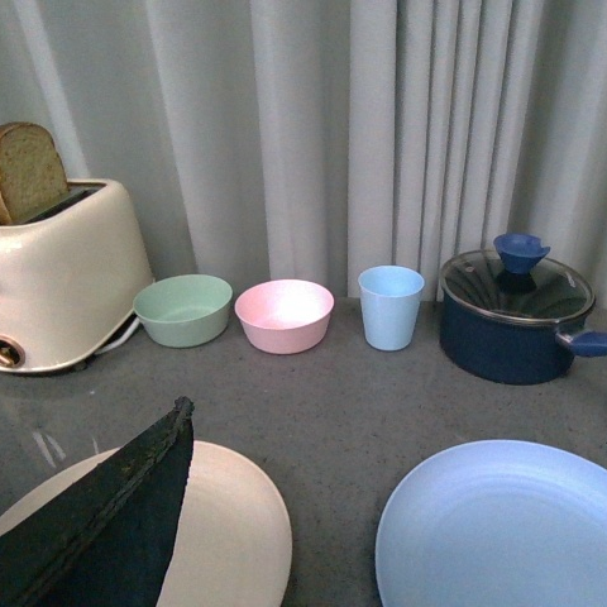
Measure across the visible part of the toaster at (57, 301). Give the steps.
Actual size ≈ 15.3 cm
Endpoints: (30, 221), (78, 362)
Apparent size = √((78 − 30)² + (362 − 221)²) = 149 px
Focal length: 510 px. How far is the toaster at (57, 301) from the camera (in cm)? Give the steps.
Depth = focal length × actual size / apparent size = 510 × 15.3 / 149 = 52.4 cm
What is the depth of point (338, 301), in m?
0.68
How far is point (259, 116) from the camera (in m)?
0.57
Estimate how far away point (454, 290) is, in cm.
53.9
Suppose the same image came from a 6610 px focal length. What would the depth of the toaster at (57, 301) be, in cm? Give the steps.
Depth = focal length × actual size / apparent size = 6610 × 15.3 / 149 = 678.7 cm
